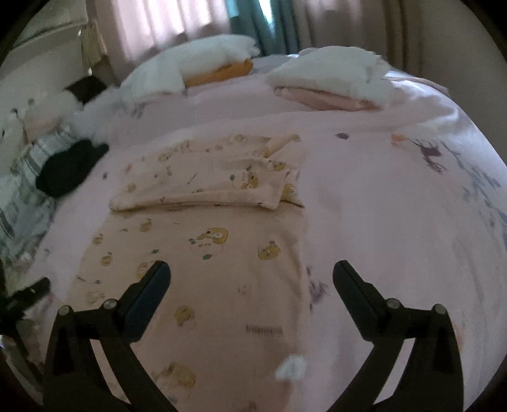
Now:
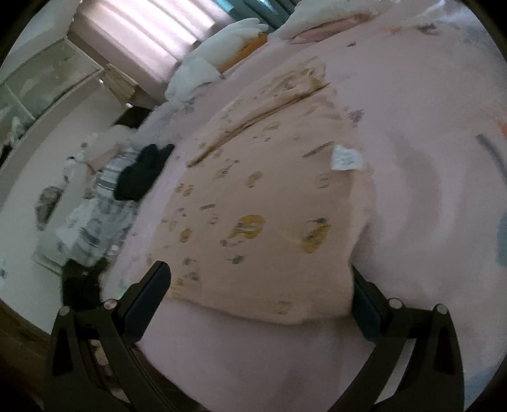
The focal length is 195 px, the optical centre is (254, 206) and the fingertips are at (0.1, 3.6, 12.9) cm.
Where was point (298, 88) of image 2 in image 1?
[263, 193]
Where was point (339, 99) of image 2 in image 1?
[307, 240]
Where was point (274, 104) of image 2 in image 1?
[227, 199]
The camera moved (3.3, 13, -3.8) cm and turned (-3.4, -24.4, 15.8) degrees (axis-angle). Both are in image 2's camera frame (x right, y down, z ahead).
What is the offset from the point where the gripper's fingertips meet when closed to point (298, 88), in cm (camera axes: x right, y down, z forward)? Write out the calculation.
Same point in image 1: (263, 193)
Lens distortion: too large to triangulate
Depth ≈ 25.1 cm
Right of the camera ≈ 6.6 cm
Down from the camera ≈ -17.9 cm
From the fingertips = (right, down, depth) - fingertips = (6.6, -17.9, 25.1) - (0.1, 3.6, 12.9) = (6.5, -21.5, 12.2) cm
Would closing now pinch that exact spot? no
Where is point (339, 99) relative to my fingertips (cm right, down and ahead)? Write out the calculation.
Same point in image 1: (307, 240)
Lens distortion: too large to triangulate
Depth ≈ 18.4 cm
Right of the camera ≈ 9.7 cm
Down from the camera ≈ -12.4 cm
From the fingertips = (right, down, depth) - fingertips = (9.7, -12.4, 18.4) - (0.1, 3.6, 12.9) = (9.6, -16.0, 5.5) cm
Would closing now pinch that exact spot? no
